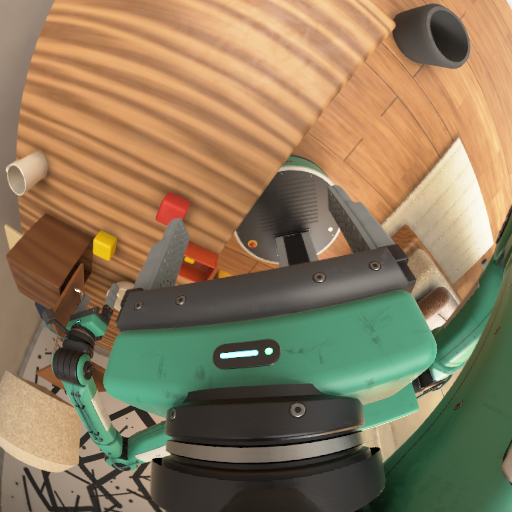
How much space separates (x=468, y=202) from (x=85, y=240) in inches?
94.93

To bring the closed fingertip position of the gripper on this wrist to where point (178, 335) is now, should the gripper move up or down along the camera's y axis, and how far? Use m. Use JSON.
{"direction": "down", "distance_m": 0.059}

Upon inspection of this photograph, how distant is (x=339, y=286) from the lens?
67 millimetres

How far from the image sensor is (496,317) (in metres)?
0.06

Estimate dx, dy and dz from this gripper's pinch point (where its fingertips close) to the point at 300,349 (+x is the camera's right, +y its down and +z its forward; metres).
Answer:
(0.013, 0.058, -0.107)

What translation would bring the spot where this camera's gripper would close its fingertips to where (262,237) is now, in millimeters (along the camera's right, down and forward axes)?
(34, -62, 969)

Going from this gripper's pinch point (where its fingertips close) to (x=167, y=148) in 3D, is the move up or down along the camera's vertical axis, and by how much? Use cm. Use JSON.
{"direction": "up", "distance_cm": 18.7}

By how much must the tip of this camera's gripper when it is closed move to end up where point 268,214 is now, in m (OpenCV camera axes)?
(0.061, -0.165, 0.880)

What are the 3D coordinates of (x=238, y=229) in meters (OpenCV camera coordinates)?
(-0.087, -0.132, 1.094)

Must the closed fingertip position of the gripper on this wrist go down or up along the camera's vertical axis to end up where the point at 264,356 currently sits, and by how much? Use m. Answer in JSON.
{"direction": "down", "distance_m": 0.059}

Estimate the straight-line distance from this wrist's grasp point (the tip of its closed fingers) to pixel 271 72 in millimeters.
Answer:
332

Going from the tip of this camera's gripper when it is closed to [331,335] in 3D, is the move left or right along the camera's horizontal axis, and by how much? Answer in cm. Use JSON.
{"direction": "right", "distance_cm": 2.2}

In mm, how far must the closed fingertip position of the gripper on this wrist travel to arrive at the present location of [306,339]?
120

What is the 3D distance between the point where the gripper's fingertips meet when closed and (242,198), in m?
0.33

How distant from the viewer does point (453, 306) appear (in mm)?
990

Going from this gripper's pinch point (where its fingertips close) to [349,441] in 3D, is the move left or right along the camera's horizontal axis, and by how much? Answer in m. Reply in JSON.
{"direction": "right", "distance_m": 0.023}

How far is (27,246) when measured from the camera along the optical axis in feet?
1.17

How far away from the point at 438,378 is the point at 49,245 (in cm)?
98.2

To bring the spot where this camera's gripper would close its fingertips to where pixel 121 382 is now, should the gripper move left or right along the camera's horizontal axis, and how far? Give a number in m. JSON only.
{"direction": "left", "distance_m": 0.043}

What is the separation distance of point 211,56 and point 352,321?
44.8 centimetres
